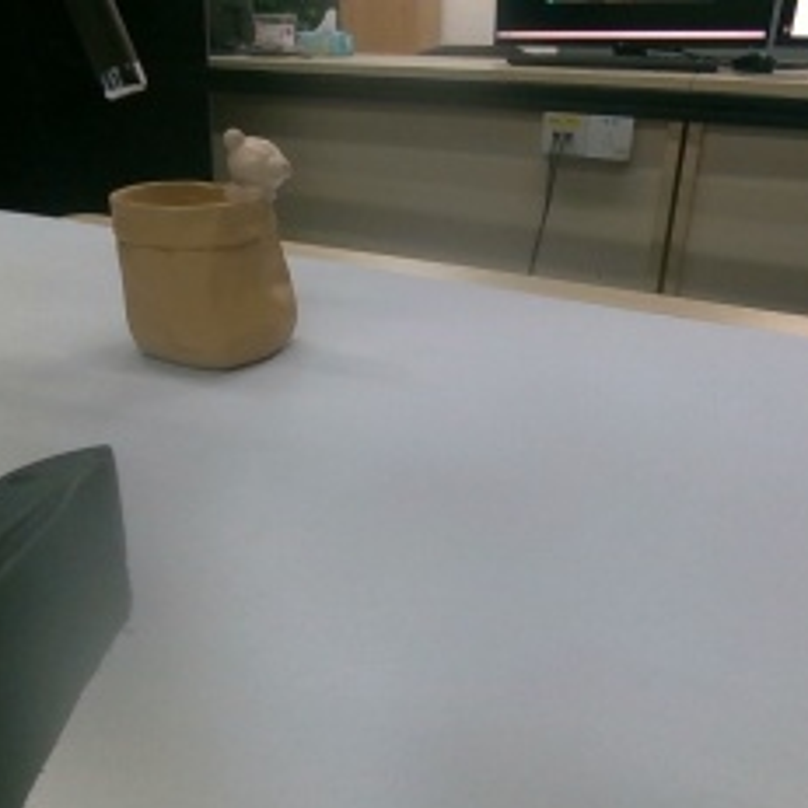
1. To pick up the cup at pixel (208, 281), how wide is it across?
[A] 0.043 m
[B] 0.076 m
B
